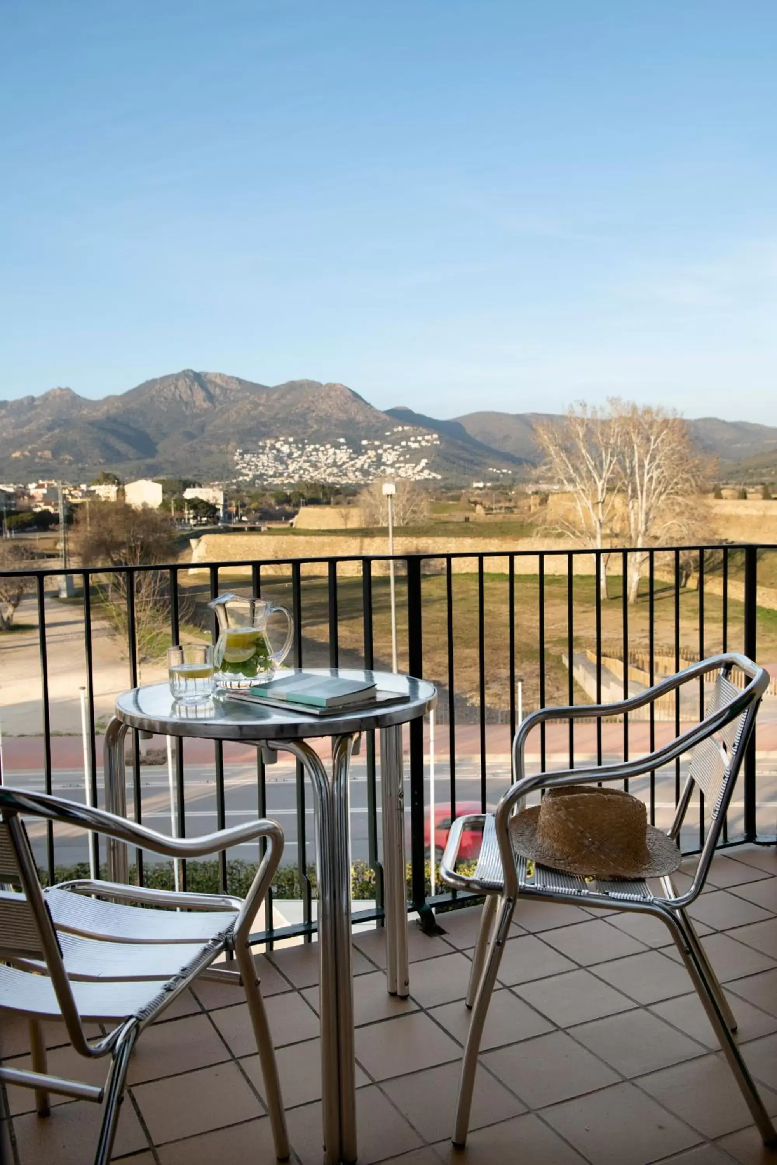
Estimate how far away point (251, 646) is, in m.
1.80
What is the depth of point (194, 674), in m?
1.70
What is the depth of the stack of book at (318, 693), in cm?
162.7
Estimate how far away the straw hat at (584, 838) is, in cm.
172.1
